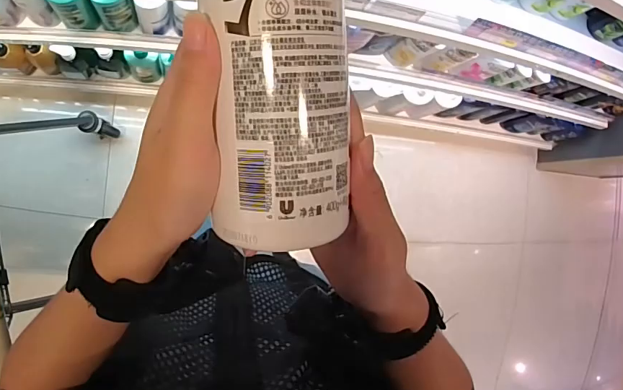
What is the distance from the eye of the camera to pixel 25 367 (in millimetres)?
245

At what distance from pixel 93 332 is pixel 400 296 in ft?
0.639

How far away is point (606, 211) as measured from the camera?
2.086 m

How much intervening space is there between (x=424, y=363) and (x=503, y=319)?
163.3 centimetres

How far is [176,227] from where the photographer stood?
187mm

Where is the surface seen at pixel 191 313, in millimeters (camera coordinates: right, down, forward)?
(-100, 104, 365)

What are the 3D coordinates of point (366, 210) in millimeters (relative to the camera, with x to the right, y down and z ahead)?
(26, 7, 208)

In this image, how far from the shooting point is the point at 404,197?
5.116ft

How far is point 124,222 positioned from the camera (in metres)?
0.195

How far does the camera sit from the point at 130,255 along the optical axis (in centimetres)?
19.7

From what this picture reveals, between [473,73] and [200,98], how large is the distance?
102.4 centimetres

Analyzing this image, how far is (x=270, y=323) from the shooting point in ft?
1.202

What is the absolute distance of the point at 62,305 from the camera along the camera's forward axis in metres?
0.244

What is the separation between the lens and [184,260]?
24.7 cm

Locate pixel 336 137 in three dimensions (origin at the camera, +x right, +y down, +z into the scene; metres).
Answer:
(0.011, -0.024, 0.186)

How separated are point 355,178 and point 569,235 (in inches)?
82.13
